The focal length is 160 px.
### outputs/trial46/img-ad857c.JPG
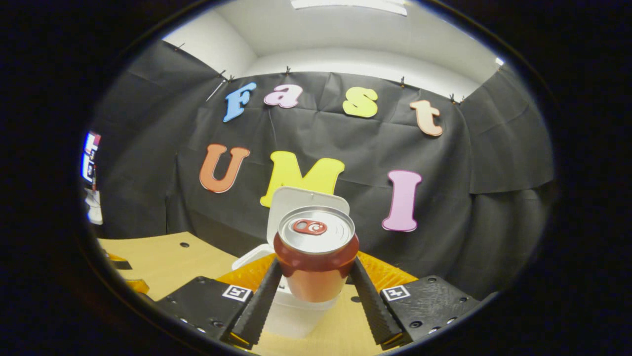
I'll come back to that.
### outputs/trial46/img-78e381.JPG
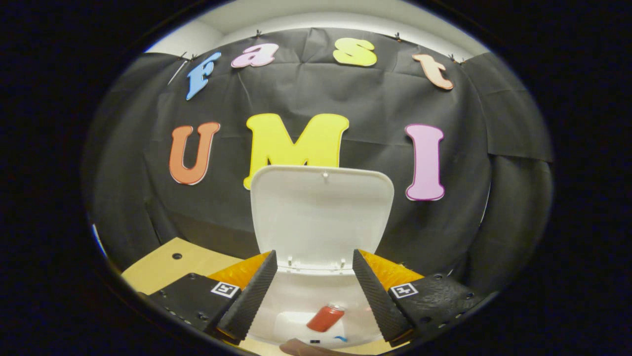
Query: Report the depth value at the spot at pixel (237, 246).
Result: 544 mm
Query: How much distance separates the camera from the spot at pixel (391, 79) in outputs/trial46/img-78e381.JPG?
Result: 441 mm
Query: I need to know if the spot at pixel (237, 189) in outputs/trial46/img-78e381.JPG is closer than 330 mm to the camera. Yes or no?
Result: no
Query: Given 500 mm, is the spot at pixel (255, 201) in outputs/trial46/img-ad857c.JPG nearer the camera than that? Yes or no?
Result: no
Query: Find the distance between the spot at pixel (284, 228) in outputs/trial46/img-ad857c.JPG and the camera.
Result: 111 mm
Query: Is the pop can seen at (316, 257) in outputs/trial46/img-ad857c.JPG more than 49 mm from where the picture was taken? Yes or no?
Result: yes
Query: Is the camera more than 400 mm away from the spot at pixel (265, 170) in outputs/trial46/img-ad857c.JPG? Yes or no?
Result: yes
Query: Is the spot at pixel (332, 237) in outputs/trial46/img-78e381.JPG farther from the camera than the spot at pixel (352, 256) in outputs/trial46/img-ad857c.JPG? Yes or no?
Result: yes
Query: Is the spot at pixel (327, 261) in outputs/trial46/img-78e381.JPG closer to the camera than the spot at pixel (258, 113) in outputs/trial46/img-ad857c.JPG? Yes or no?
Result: yes
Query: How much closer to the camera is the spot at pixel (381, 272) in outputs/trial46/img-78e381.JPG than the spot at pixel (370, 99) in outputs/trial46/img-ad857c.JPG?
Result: 640 mm
